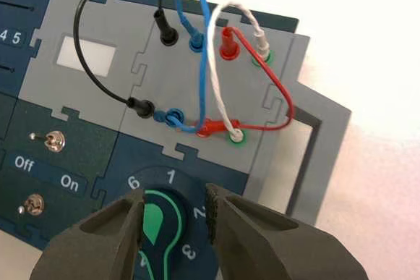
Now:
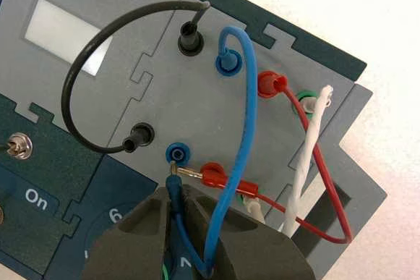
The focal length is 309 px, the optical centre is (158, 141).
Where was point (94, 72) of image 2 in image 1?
[105, 74]
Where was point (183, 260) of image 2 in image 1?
[195, 211]
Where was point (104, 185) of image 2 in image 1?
[121, 158]
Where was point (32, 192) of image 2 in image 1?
[66, 178]
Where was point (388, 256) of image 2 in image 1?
[415, 213]
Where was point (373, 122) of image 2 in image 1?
[350, 90]
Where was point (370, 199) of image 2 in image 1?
[338, 117]
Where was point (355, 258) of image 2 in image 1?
[382, 222]
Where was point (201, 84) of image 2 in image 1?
[182, 62]
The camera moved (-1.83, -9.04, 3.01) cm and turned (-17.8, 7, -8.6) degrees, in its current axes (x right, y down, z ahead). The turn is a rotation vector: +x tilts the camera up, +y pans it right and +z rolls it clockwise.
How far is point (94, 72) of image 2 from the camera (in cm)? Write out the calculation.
Same point in image 1: (105, 74)
Lens distortion: small
Without the rotation = (105, 74) rotated by (17.8, -7, 8.6) degrees = (75, -53)
Shift in y = -53 - 72 = -125 px
Pixels from centre = -53 - 141 = -194 px
Depth = (focal length * move down - pixels from centre * move ahead) / shift = (309 * (-9.04) - (-194) * 3.01) / (-125) = (-2793.36 - (-583.94)) / (-125) = -2209.42 / (-125) = 17.7 cm
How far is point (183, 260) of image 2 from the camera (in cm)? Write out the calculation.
Same point in image 1: (195, 211)
Lens distortion: small
Without the rotation = (195, 211) rotated by (17.8, -7, 8.6) degrees = (153, 116)
Shift in y = 116 - 260 = -144 px
Pixels from centre = 116 - 141 = -25 px
Depth = (focal length * move down - pixels from centre * move ahead) / shift = (309 * (-9.04) - (-25) * 3.01) / (-144) = (-2793.36 - (-75.25)) / (-144) = -2718.11 / (-144) = 18.9 cm
